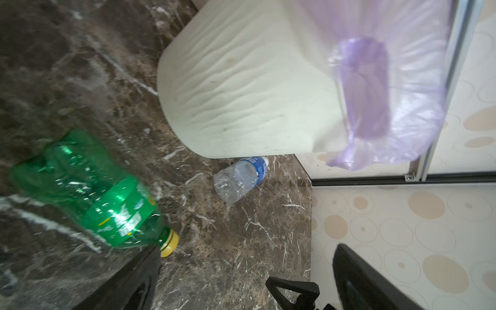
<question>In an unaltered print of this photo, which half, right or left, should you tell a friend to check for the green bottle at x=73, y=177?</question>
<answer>Left.</answer>
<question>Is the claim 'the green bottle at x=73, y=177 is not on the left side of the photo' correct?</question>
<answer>No.</answer>
